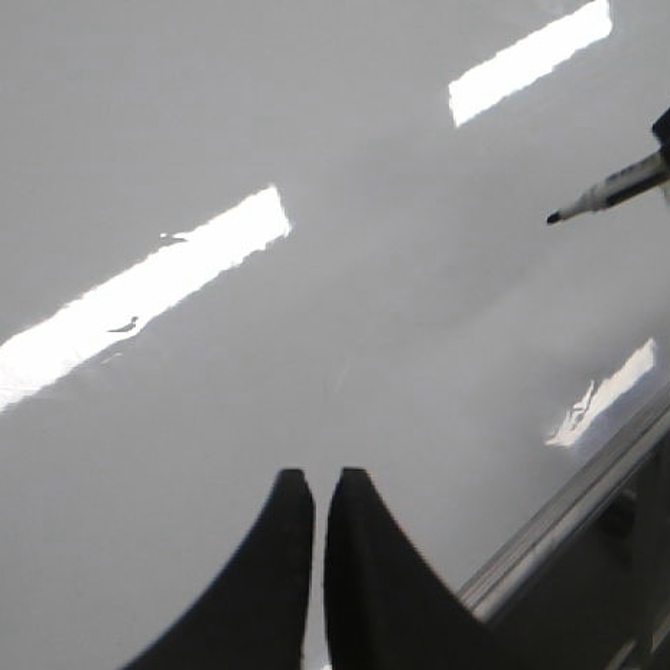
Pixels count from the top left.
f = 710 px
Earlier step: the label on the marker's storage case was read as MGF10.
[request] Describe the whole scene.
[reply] A shiny, light grey or white surface fills most of the view, with bright elongated reflections across it and a metallic-looking edge at the lower right. Two dark gripper fingers point up from the bottom. A marker with a dark tip reaches in from the right, held by something dark at the edge of the photo.
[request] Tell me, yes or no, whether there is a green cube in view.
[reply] No, there isn't one.
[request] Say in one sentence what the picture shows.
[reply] A glossy pale surface reflects bright strips of light, with dark gripper fingers at the bottom and a dark-tipped marker coming in from the right.
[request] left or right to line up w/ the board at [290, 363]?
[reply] left
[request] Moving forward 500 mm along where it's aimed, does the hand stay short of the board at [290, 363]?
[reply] no
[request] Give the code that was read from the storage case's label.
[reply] MGF10
